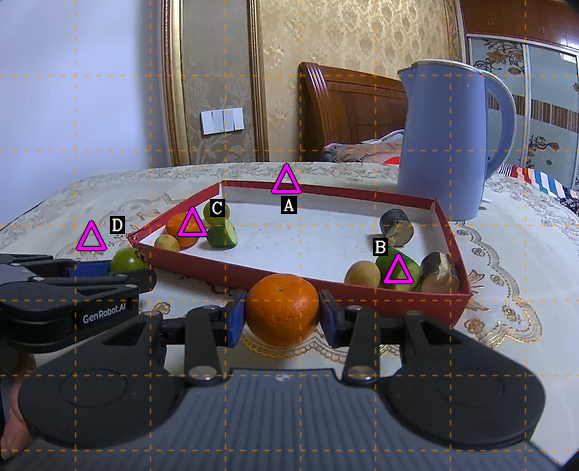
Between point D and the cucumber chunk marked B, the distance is 412 mm.
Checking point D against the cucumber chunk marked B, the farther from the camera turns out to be point D.
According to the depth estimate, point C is 294 mm from the camera.
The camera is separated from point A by 527 mm.
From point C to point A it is 274 mm.
